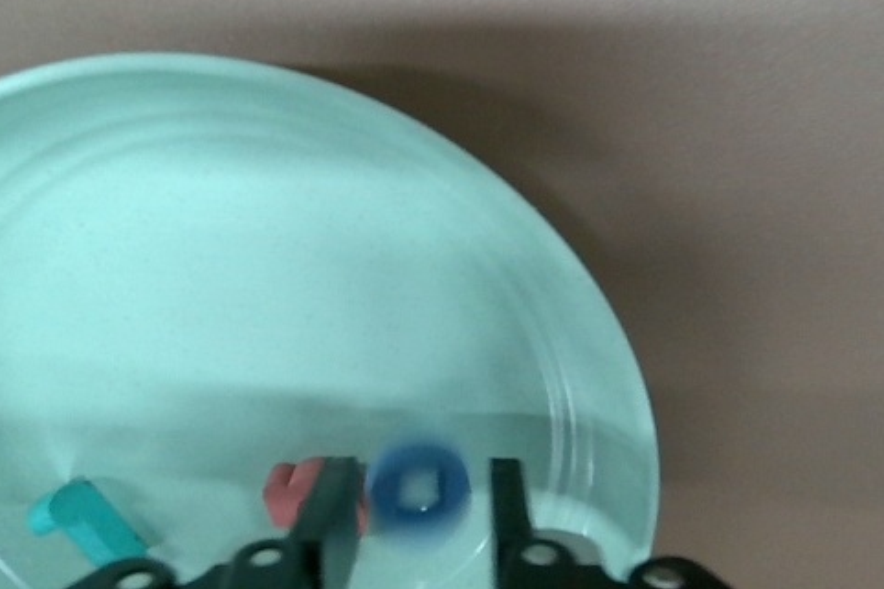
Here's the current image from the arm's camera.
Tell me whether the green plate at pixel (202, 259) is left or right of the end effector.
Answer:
left
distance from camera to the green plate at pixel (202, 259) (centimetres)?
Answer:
16.6 centimetres
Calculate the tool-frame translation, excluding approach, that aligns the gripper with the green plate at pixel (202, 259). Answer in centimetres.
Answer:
5.1 centimetres left, then 5.5 centimetres up
